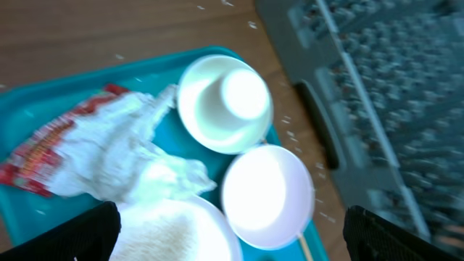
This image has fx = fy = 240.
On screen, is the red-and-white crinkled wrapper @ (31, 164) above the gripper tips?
Yes.

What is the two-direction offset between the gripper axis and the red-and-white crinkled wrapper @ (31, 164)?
Left: 18.6 cm / down: 5.0 cm.

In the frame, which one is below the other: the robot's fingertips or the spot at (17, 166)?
The robot's fingertips.

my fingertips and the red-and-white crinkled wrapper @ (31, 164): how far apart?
22.1 cm.

